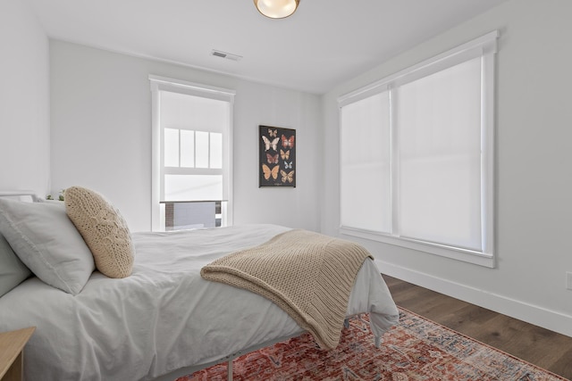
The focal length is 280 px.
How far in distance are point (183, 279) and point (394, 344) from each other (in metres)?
1.50

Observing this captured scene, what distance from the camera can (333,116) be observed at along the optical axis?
4355mm

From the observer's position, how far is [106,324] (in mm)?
1042

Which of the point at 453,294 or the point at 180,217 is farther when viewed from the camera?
the point at 180,217

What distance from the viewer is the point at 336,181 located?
4.33m

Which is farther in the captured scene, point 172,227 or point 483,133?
point 172,227

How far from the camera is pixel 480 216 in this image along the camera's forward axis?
256 cm

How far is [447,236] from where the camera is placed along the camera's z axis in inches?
111

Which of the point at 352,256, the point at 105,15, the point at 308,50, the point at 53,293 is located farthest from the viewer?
the point at 308,50

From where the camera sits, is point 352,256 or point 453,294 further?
point 453,294

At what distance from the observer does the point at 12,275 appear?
104 cm

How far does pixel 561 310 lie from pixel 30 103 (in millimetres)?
4403

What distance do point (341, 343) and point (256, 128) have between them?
300 centimetres

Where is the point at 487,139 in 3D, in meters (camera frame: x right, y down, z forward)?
(1.81, -0.46, 2.50)

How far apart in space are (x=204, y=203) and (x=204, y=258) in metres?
2.16

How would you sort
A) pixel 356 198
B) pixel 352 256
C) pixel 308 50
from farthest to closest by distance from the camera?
1. pixel 356 198
2. pixel 308 50
3. pixel 352 256

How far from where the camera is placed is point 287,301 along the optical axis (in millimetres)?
1378

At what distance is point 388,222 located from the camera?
11.4ft

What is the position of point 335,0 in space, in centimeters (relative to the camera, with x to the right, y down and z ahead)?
(41, -157, 230)

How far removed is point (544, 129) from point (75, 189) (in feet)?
10.3

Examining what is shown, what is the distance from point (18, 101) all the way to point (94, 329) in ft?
6.28

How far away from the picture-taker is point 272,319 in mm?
1364

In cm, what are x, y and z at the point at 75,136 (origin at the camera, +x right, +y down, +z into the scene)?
(-223, -58, 295)
